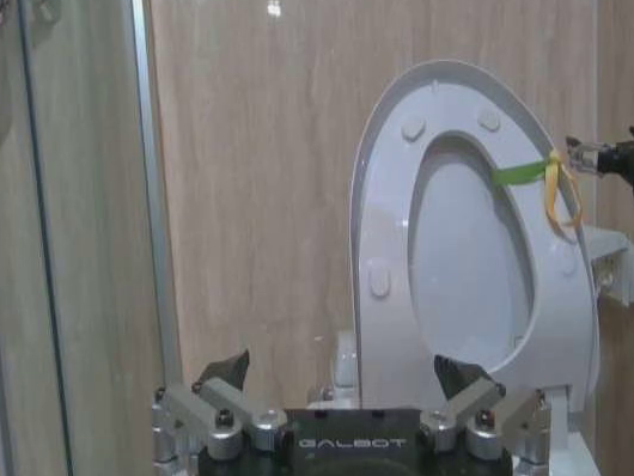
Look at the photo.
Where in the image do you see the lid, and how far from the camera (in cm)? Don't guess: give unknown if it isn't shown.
<378, 225>, 61.8 cm
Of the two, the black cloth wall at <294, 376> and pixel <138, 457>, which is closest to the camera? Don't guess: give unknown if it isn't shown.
unknown
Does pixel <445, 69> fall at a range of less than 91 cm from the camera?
Yep
